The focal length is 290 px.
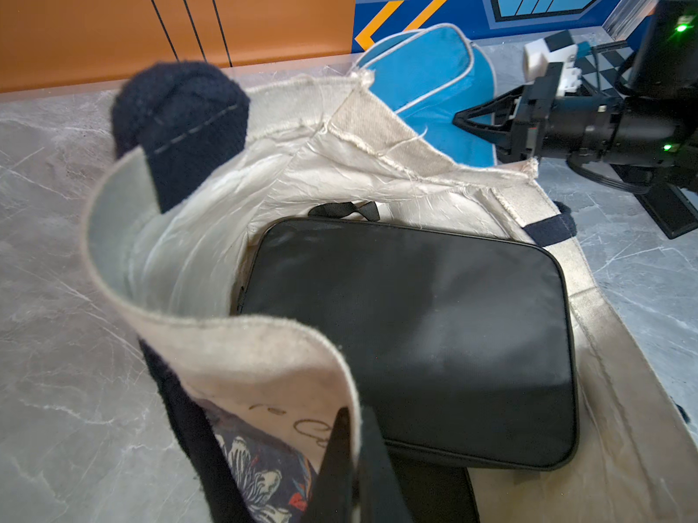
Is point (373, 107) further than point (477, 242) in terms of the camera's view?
No

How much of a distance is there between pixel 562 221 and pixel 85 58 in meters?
0.624

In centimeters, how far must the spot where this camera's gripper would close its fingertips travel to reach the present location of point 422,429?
14.1

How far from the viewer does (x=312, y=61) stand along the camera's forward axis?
475 mm

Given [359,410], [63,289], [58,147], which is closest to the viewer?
[359,410]

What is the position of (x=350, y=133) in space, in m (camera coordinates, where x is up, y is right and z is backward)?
(0.074, 0.001, -0.179)

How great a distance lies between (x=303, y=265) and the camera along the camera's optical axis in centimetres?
25.8

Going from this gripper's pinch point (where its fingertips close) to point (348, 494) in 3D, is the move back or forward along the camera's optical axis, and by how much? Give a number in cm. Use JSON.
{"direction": "back", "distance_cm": 3.3}

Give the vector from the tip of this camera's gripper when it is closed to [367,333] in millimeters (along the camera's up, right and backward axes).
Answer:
(-5, 12, -138)

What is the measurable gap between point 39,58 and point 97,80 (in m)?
0.059

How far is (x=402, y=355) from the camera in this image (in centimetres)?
22.7

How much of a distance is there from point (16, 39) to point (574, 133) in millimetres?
669

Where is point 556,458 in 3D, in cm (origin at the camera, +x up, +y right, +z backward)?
(-13.0, 14.7, -20.4)

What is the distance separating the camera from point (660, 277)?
1.241 feet

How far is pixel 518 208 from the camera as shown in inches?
9.87

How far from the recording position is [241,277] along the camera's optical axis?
26.5 centimetres

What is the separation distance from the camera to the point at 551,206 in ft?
0.807

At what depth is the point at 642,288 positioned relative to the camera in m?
0.370

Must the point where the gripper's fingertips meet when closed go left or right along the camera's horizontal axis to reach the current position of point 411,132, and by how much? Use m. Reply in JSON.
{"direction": "right", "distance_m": 0.036}

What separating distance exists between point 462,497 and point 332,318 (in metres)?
0.168

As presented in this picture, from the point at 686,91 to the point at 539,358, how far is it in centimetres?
23.9

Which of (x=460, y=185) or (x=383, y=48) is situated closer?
(x=460, y=185)

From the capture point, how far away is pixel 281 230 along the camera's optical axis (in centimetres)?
26.9

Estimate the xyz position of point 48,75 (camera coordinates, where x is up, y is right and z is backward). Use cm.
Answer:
(24.6, -42.2, -42.1)

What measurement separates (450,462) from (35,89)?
674 mm

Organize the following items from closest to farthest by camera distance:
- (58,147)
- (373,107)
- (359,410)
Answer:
(359,410) → (373,107) → (58,147)

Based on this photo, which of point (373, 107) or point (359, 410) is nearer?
point (359, 410)
